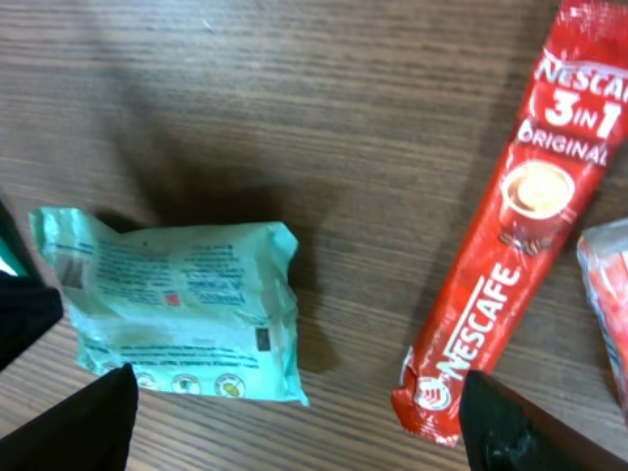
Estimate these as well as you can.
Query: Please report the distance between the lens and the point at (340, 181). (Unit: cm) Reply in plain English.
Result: 15.9 cm or so.
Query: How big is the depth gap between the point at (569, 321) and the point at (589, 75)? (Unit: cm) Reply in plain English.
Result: Something like 3.1 cm.
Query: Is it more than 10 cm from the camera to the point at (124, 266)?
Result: Yes.
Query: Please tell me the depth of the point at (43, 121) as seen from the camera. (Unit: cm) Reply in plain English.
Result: I'd say 19.4 cm.
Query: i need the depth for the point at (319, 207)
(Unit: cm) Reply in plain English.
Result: About 16.4 cm from the camera.
